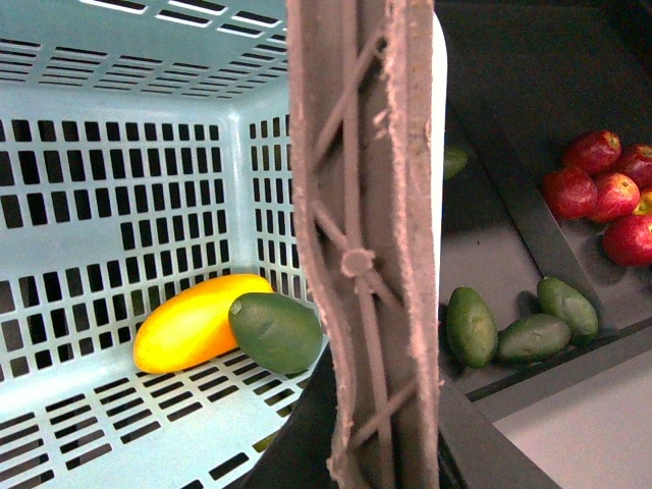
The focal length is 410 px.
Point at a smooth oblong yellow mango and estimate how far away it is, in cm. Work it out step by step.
Pixel: (186, 330)
Opposite edges: (187, 289), (216, 355)
Size in the image = √((216 − 187)² + (355 − 289)²) = 72 px
True size ≈ 5.5 cm
Distance = focal length × true size ÷ size in the image = 410 × 5.5 ÷ 72 = 31.3 cm
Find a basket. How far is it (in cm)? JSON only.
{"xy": [146, 177], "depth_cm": 29.6}
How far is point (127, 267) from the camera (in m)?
0.314
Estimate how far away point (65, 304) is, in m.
0.290
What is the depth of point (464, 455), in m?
0.064
